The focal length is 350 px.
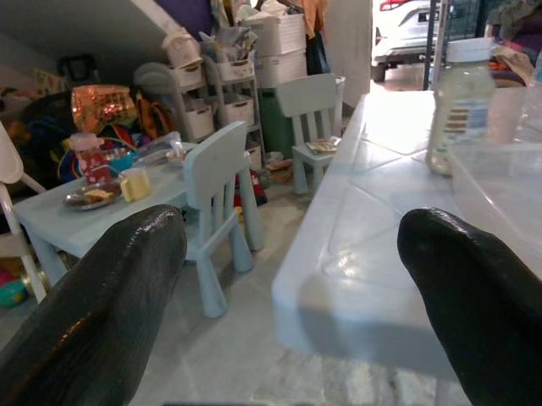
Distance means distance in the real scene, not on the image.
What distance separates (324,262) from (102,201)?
0.94m

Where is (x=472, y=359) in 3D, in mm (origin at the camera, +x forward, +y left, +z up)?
(72, -43, -33)

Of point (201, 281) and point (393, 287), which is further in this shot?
point (201, 281)

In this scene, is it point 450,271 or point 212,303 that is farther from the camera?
point 212,303

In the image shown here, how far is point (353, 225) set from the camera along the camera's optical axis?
0.32 metres

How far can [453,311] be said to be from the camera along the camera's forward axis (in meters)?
0.08

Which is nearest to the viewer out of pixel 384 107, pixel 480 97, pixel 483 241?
pixel 483 241

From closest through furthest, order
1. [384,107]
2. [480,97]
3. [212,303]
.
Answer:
[480,97], [384,107], [212,303]

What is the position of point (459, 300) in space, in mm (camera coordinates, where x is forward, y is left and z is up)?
(76, -42, -22)

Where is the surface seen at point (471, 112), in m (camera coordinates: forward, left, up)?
(0.352, -0.206, 0.094)

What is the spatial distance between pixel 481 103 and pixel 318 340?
29.3cm

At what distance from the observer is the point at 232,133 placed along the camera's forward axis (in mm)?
1085

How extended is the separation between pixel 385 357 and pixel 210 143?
33.38 inches

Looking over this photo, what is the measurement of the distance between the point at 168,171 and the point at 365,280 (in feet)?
3.58

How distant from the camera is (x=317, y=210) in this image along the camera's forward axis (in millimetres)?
350

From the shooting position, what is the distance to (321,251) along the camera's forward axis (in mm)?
286

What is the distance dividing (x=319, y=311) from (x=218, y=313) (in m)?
1.03

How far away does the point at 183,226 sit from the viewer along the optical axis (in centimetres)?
10.1

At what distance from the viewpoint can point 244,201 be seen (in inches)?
54.63

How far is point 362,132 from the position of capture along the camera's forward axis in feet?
1.91

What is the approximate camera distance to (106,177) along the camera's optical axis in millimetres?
1167

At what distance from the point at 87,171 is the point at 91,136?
4.53 inches

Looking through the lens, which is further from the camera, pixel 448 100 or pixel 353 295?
pixel 448 100
